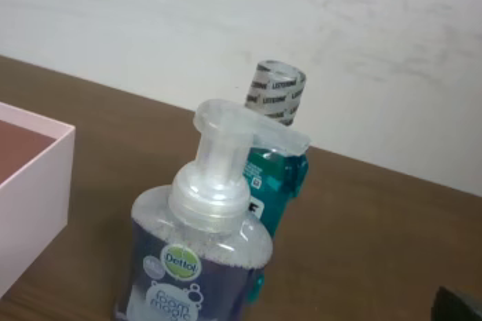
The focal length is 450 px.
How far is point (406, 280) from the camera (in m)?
0.406
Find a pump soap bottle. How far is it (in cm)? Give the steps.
Pixel: (204, 247)
Edge pixels: (134, 206), (268, 256)
Apparent size = √((268 - 134)² + (256 - 206)²) = 143 px
Actual size ≈ 7.9 cm
Distance from the camera = focal length · actual size / apparent size = 450 · 7.9 / 143 = 24.9 cm
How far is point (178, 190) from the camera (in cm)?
23.9
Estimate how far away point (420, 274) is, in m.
0.417
